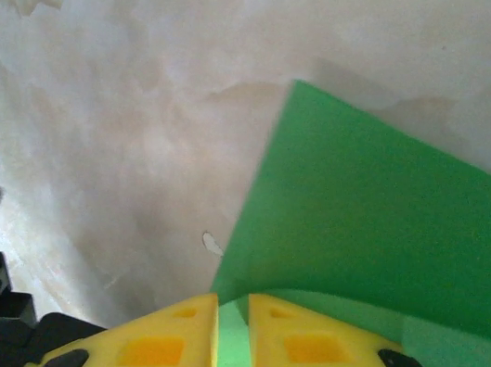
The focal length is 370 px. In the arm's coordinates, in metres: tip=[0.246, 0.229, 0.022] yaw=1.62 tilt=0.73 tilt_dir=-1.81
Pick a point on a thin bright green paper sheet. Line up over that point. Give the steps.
Thin bright green paper sheet: pixel (381, 227)
Spot straight below the gripper: (260, 293)
Error right in the picture ≈ 0.030 m
Error up in the picture ≈ 0.028 m
Picture right, in the arm's axes = (cos(yaw), sin(yaw)) = (cos(1.62), sin(1.62)) = (-0.049, 0.999)
Picture up, in the arm's axes = (-sin(yaw), cos(yaw)) = (-0.999, -0.049)
Move = error right * picture right + error up * picture up = 0.030 * (-0.049, 0.999) + 0.028 * (-0.999, -0.049) = (-0.029, 0.029) m
New position = tip + move = (0.246, 0.229) + (-0.029, 0.029) = (0.217, 0.258) m
Length of the move = sqrt((-0.029)^2 + 0.029^2) = 0.041 m
Lined up already (within 0.02 m)? 0.041 >= 0.02, so no
